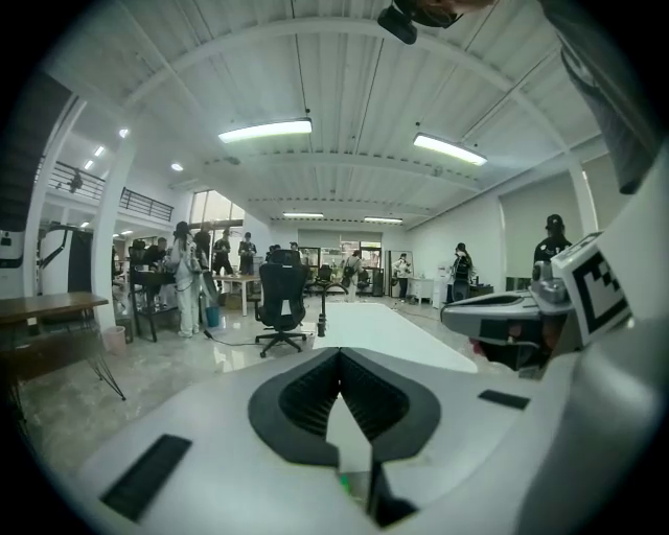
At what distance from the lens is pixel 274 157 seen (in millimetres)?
2257

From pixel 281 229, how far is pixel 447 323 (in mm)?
5516

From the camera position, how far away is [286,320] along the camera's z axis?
158.1cm

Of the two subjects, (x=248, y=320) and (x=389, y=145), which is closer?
(x=389, y=145)

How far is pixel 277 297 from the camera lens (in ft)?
5.070

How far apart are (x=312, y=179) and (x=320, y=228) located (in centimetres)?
210.6

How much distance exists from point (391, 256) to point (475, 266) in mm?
2528

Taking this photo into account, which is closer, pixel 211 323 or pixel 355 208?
pixel 211 323

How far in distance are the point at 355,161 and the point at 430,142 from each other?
120.5 cm

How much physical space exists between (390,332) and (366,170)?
9.619 ft

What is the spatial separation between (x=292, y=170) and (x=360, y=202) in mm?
2107

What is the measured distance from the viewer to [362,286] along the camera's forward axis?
5.219 meters

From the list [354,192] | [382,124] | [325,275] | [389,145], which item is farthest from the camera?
[325,275]

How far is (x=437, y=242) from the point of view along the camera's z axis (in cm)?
427.8

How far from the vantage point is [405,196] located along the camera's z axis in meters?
3.694

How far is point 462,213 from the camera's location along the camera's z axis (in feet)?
10.859

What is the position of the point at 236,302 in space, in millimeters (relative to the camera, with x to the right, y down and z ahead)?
(-2297, 809, 3208)

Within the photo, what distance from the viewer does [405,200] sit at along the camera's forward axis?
3.880 m

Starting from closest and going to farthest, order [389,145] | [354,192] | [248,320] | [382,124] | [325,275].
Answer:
1. [382,124]
2. [389,145]
3. [248,320]
4. [354,192]
5. [325,275]

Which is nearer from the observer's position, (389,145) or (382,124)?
(382,124)

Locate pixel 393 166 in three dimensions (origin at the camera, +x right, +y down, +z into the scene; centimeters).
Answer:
(95.7, -171.8, 234.1)

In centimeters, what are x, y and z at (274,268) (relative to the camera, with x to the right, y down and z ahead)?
(-61.5, 0.8, 148.0)

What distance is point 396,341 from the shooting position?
87.7 cm
